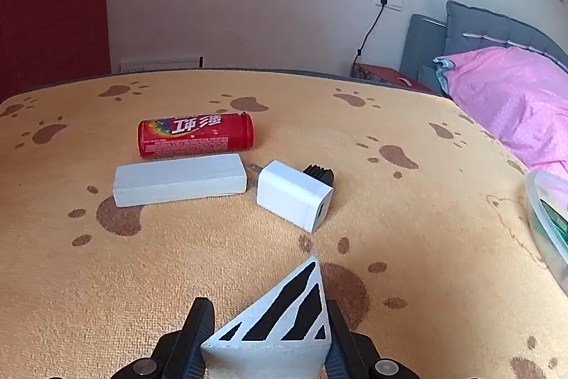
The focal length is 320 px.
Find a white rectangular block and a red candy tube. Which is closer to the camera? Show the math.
White rectangular block: pixel (192, 178), depth ~ 20.5 cm
Red candy tube: pixel (206, 133), depth ~ 23.4 cm
Depths: 20.5 < 23.4
Answer: white rectangular block
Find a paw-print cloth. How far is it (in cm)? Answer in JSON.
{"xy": [15, 275], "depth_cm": 14.8}
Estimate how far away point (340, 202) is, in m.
0.23
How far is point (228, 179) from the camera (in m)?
0.21
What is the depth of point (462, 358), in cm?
14.1
